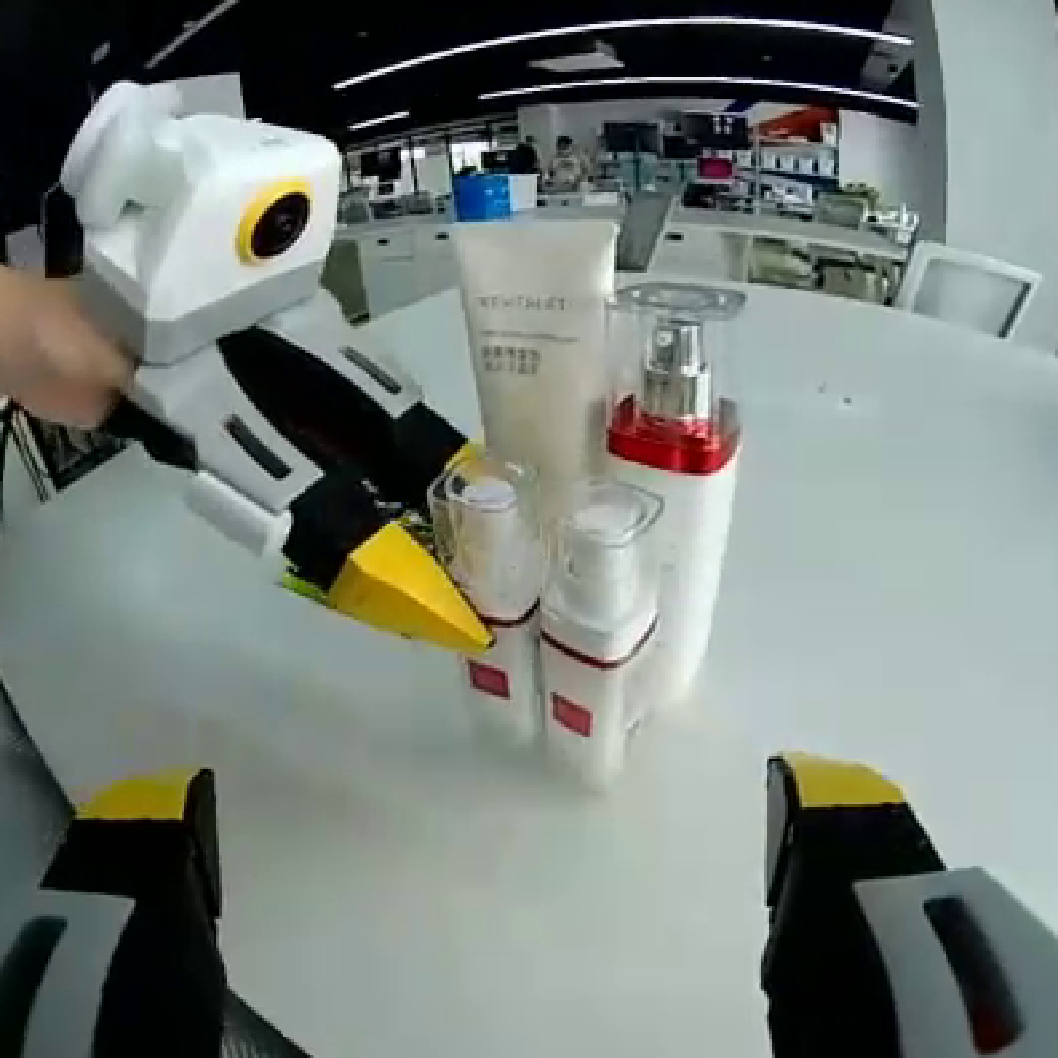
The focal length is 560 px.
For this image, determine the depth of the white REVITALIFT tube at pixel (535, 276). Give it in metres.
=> 0.166
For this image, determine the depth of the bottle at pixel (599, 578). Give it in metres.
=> 0.140
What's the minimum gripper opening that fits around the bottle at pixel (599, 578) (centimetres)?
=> 3.1
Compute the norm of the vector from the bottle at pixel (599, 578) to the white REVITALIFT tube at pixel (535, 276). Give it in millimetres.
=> 96
